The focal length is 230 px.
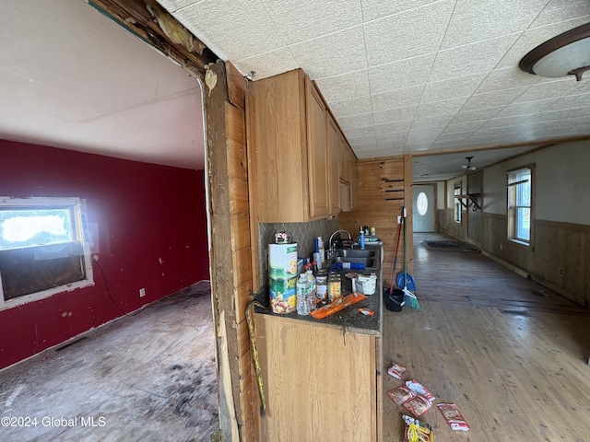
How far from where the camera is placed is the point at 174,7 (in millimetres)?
809

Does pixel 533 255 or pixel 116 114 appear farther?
pixel 533 255

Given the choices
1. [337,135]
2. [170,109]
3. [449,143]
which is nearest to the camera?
[170,109]

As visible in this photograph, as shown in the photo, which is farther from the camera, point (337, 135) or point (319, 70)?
point (337, 135)

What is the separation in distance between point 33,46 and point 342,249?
9.69ft

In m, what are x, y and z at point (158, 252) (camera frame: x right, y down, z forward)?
(-2.36, 0.55, 3.97)

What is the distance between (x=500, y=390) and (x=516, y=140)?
2.82m

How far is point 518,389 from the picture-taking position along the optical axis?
182 cm

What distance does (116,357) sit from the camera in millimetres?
2418

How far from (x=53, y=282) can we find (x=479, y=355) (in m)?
4.65

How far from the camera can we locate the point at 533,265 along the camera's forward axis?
416 cm

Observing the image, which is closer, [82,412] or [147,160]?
[82,412]

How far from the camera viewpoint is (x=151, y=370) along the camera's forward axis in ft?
7.22

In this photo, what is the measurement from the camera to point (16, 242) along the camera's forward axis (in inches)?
95.8

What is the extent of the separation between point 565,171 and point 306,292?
453 cm

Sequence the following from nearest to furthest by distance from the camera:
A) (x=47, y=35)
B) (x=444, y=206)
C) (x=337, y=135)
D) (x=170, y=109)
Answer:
(x=47, y=35)
(x=170, y=109)
(x=337, y=135)
(x=444, y=206)

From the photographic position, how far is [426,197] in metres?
10.4

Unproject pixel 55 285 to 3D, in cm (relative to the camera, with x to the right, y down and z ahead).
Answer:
(-279, 76, 268)

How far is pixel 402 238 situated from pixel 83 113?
13.6 feet

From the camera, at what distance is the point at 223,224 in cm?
116

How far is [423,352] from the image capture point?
91.0 inches

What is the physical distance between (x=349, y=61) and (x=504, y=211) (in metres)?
5.91

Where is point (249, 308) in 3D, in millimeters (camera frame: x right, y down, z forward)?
(-251, 480, 1269)
